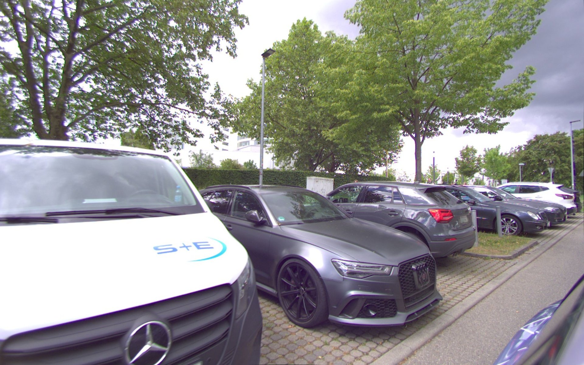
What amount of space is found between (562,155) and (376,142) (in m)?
41.0

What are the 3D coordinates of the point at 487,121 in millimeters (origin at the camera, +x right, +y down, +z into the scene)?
(5930, -1649, 8978)

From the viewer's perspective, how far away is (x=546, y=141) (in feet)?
148

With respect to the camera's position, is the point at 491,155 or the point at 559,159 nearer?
the point at 491,155

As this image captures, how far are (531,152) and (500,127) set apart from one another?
48091 mm

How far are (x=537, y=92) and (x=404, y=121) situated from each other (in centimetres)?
323

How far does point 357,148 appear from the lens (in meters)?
20.4

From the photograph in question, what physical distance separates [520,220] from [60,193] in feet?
34.6

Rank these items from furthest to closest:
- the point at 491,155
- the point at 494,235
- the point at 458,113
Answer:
the point at 491,155
the point at 458,113
the point at 494,235

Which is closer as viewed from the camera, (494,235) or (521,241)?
(521,241)

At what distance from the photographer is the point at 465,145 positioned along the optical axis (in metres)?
29.9

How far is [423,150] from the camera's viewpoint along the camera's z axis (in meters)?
8.72

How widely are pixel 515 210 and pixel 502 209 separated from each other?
29 cm

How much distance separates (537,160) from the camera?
45081 mm

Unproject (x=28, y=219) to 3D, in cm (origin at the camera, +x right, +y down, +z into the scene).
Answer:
(-158, 24, 183)

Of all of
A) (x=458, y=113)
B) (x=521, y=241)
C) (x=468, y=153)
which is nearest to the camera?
(x=521, y=241)

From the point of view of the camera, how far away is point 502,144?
3656cm

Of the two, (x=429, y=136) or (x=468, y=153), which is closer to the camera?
(x=429, y=136)

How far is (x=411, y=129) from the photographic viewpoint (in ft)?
31.9

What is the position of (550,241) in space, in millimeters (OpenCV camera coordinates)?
(6716, 1543, 7737)

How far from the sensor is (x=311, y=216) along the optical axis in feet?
15.3

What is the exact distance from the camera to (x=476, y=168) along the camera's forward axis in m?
30.0

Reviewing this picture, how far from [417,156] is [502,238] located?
9.42 ft
